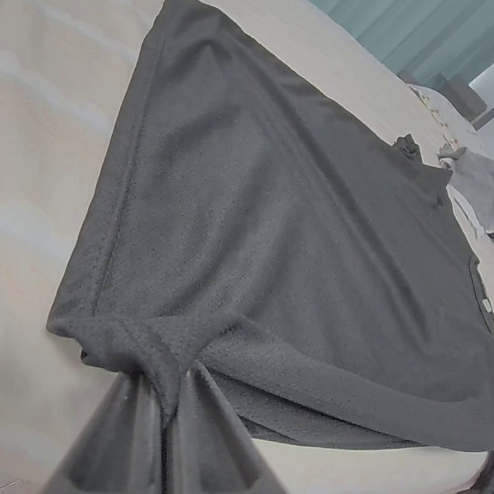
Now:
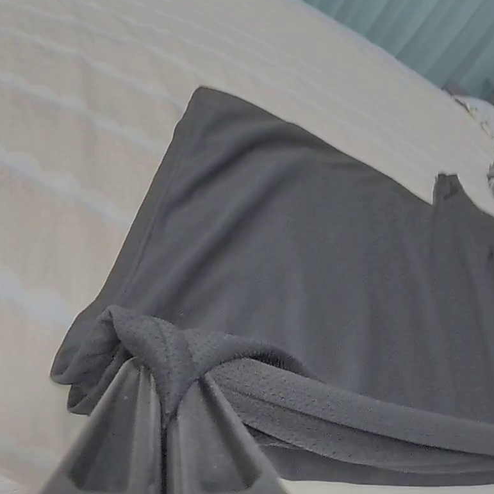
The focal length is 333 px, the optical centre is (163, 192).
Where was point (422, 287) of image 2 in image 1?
[391, 235]
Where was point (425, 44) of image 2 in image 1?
[384, 31]
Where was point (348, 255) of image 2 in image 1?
[321, 188]
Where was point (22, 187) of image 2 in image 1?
out of view
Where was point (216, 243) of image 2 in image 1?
[182, 146]
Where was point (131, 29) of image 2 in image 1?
out of view
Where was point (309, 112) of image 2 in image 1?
[276, 55]
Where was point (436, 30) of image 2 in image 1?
[397, 19]
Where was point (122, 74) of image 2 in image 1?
out of view
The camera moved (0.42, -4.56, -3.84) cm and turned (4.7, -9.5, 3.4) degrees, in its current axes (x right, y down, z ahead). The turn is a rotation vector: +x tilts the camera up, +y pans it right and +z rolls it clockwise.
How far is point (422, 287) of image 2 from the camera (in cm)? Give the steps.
Same point in image 1: (391, 235)
Lens distortion: too large to triangulate
Depth by eye ≈ 26.9 cm
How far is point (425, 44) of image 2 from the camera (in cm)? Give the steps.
Same point in image 1: (384, 31)
Lens distortion: too large to triangulate
Depth by eye ≈ 132.0 cm
